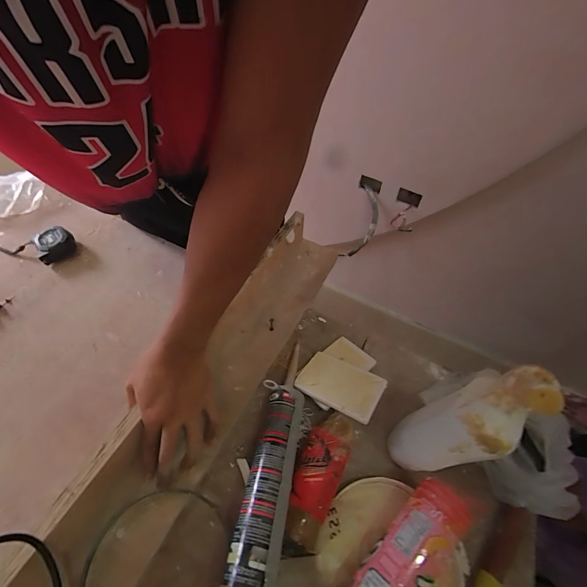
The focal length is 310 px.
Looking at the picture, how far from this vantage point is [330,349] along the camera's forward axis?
52.4 cm

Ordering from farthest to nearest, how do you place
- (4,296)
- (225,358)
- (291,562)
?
(4,296), (225,358), (291,562)

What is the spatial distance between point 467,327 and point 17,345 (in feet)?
4.464

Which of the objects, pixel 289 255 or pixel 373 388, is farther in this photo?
pixel 289 255

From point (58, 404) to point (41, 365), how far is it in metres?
0.078

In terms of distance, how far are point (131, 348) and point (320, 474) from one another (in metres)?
0.359

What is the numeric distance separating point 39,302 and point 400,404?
664 mm

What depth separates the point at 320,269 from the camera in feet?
2.017

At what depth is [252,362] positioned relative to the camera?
1.647 feet

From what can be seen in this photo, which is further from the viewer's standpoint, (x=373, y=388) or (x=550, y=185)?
(x=550, y=185)

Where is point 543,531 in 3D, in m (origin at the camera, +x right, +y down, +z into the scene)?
(0.679, 0.646, 0.834)

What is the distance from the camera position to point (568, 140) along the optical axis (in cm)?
65.2

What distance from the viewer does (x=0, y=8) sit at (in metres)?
0.124

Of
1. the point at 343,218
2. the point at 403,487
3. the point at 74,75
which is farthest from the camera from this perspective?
the point at 343,218

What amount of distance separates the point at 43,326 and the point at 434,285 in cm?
130.8

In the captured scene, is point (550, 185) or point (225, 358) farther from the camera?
point (550, 185)

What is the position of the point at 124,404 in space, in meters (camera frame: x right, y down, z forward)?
(-0.256, 0.168, 0.465)

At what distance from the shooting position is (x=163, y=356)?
37.2cm

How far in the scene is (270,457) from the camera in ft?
1.233

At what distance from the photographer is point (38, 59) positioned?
0.147m

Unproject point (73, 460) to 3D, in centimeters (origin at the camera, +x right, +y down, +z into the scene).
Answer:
(-30.1, 22.8, 42.0)

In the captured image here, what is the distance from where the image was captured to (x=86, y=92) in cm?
17.0

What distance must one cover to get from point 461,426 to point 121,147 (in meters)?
0.378
